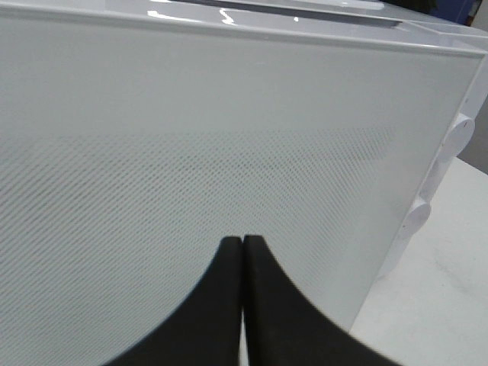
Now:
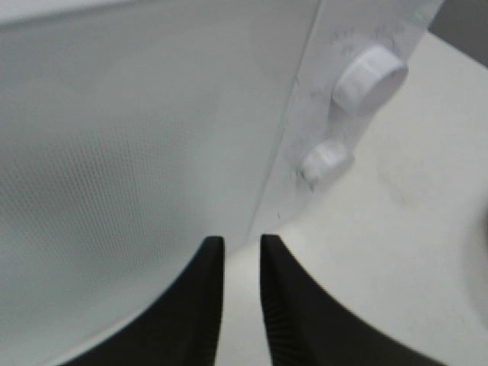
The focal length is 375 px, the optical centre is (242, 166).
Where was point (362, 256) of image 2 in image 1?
[426, 297]
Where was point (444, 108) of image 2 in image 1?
[484, 196]
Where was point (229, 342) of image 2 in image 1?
hidden
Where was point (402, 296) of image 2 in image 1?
[467, 334]
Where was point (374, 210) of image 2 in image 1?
[431, 263]
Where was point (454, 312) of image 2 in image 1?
out of view
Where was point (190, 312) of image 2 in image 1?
on the gripper
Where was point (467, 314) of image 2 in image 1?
out of view
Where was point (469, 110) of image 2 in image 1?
out of view
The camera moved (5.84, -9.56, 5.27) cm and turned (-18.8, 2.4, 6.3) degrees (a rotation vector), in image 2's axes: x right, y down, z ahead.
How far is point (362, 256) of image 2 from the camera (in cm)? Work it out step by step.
Match in image 1: (426, 297)
Lens distortion: small
Corrected for the turn = (426, 297) rotated by (18.8, -2.4, -6.3) degrees = (404, 150)
Parallax in y = 150 - 256 = -106 px
Pixels from centre = 150 - 166 = -16 px
Depth = (focal length * move down - pixels from centre * move ahead) / parallax = (375 * (-9.56) - (-16) * 5.27) / (-106) = (-3585 - (-84.32)) / (-106) = -3500.68 / (-106) = 33.0 cm
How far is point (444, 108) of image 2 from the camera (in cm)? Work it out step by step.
Match in image 1: (484, 196)
Lens distortion: small
Corrected for the turn = (484, 196) rotated by (18.8, -2.4, -6.3) degrees = (466, 45)
Parallax in y = 45 - 108 = -63 px
Pixels from centre = 45 - 166 = -121 px
Depth = (focal length * move down - pixels from centre * move ahead) / parallax = (375 * (-9.56) - (-121) * 5.27) / (-63) = (-3585 - (-637.67)) / (-63) = -2947.33 / (-63) = 46.8 cm
